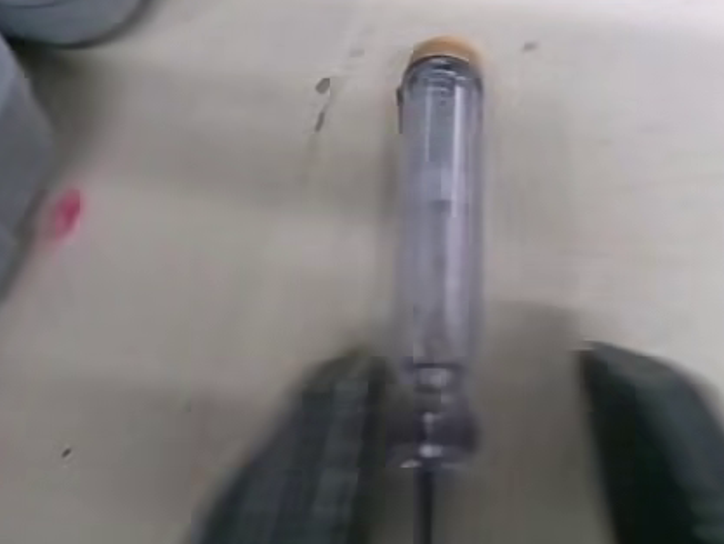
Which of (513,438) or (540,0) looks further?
(540,0)

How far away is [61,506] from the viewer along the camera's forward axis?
94 millimetres

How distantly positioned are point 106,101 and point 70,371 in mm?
50

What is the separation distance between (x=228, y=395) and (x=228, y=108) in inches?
2.03

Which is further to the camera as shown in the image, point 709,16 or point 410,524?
point 709,16

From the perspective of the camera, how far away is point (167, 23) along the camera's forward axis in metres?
0.134

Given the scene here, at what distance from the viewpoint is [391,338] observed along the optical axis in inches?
4.03

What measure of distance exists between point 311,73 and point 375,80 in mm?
12

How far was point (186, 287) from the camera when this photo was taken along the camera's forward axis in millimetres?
109

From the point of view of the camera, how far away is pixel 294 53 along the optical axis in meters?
0.128

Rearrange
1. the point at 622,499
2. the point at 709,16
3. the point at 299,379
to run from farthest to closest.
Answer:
the point at 709,16 → the point at 299,379 → the point at 622,499

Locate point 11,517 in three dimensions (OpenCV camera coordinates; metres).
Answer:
(-0.048, 0.034, 0.094)

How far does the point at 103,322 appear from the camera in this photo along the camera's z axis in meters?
0.108

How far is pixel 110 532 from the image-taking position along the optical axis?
0.301ft

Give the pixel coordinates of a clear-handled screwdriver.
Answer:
[434,240]

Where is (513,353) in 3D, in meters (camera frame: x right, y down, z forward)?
(0.023, 0.012, 0.101)

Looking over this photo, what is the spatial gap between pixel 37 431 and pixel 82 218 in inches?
1.41

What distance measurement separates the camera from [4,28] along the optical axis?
0.407 feet
